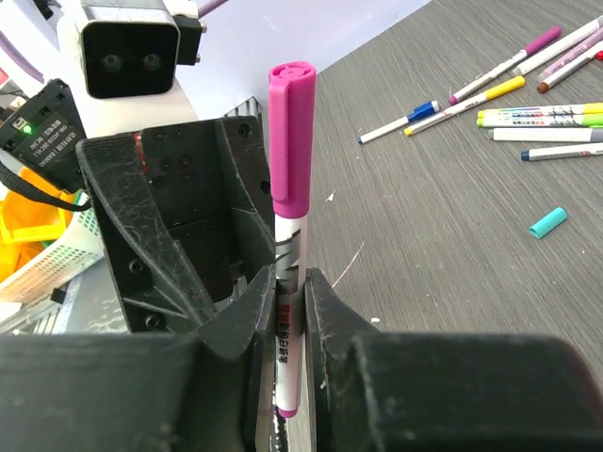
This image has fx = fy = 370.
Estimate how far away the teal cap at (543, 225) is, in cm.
31.2
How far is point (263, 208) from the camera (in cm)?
18.4
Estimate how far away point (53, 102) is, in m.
0.218
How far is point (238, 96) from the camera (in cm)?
78.5
